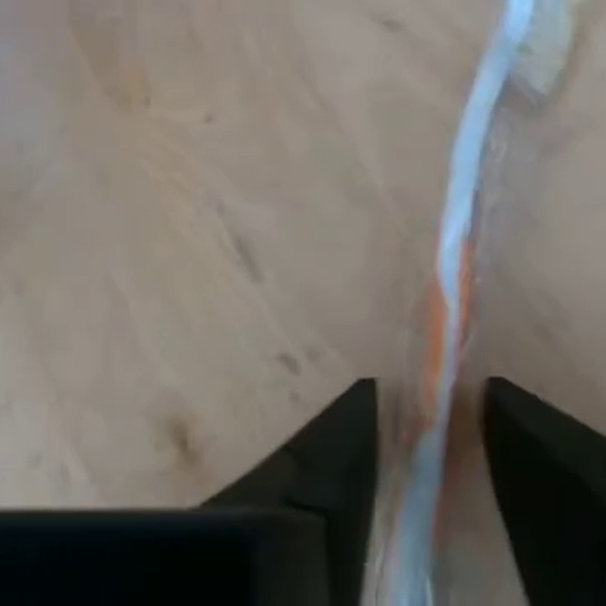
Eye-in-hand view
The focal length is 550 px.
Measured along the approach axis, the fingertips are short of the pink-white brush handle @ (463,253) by 1.2 centimetres.
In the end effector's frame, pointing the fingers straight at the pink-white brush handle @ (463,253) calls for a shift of 0.7 centimetres right and 2.7 centimetres up.
